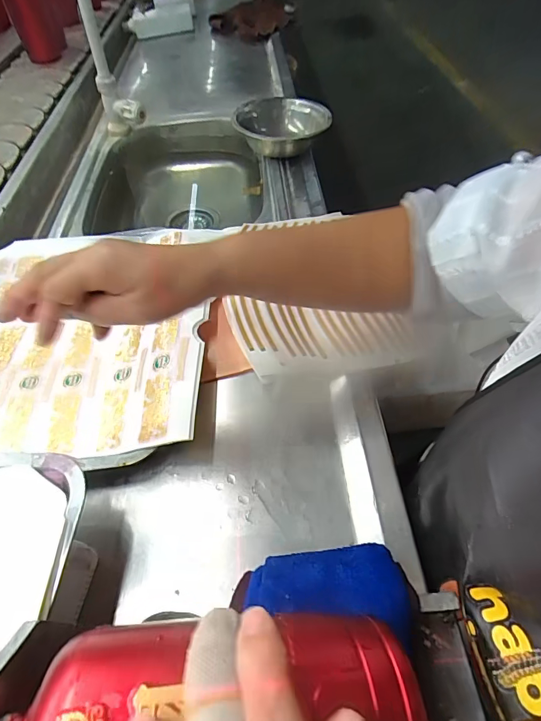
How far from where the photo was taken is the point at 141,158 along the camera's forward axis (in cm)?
84.7

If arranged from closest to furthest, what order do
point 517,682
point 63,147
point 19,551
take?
1. point 517,682
2. point 19,551
3. point 63,147

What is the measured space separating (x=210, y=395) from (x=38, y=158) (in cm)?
62.6

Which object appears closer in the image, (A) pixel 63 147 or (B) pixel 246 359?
(B) pixel 246 359

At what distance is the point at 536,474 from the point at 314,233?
0.722 feet

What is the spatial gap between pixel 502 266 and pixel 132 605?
41.4cm

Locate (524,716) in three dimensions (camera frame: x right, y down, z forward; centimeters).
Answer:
(11.9, 16.7, 18.8)

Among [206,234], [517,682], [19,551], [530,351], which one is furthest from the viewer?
[206,234]

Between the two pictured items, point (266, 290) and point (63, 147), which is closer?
point (266, 290)

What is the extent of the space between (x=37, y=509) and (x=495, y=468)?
0.31 m

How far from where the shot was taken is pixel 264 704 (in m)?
0.14

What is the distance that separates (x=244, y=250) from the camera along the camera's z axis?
0.29 metres

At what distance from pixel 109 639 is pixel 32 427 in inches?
10.56

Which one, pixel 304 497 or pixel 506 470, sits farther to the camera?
pixel 304 497

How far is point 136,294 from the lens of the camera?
0.26 meters

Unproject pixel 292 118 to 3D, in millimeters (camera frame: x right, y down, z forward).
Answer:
(39, -425, 705)

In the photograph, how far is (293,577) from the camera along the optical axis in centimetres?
25.9

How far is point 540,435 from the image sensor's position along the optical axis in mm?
204

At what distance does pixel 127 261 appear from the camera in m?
0.26

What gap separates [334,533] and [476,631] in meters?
0.12

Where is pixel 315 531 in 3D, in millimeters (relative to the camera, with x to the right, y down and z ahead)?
(36, 139, 324)

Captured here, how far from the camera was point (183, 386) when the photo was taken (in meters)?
0.38

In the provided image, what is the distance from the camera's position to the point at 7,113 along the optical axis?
0.88 metres
